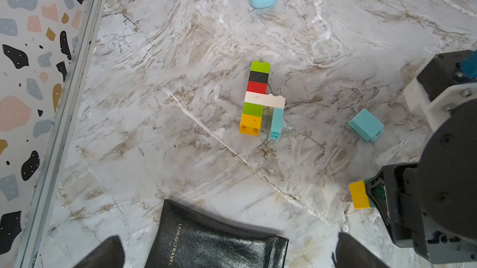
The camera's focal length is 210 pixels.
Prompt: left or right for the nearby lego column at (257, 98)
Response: Right.

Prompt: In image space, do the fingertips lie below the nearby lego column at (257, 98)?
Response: Yes.

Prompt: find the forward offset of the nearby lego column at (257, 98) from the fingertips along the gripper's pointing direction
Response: ~26.4 cm.

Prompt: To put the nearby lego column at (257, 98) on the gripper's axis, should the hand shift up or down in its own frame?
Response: Down.

